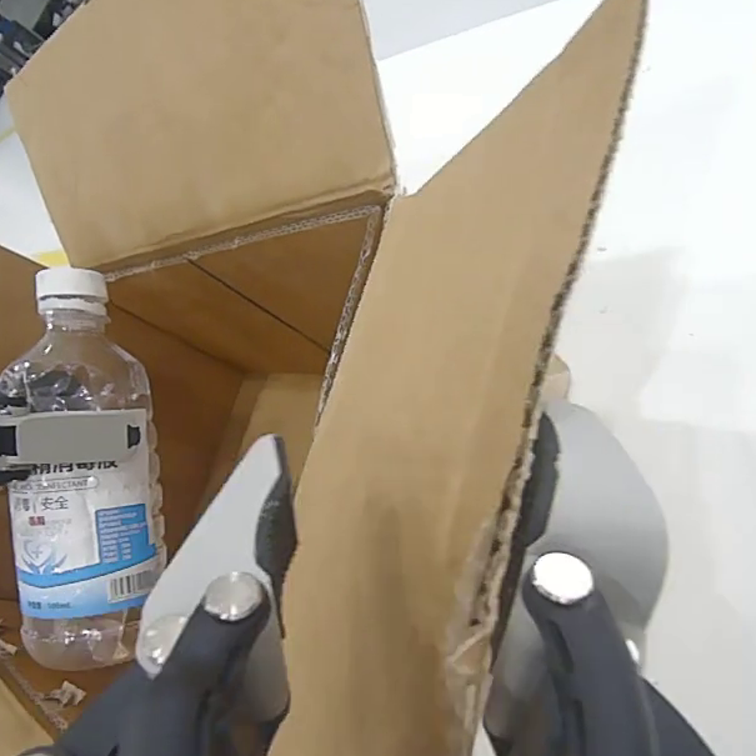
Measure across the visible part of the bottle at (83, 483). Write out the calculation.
Actual size ≈ 18.9 cm
Edge pixels: (66, 268), (98, 666)
Apparent size = √((98 − 66)² + (666 − 268)²) = 399 px
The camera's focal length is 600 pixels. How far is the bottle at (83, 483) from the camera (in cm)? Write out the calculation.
Depth = focal length × actual size / apparent size = 600 × 18.9 / 399 = 28.4 cm
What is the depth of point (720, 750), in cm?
23.2
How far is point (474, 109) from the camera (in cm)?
44.6
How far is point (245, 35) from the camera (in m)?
0.198
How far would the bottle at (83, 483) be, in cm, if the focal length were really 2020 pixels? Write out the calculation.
Depth = focal length × actual size / apparent size = 2020 × 18.9 / 399 = 95.7 cm
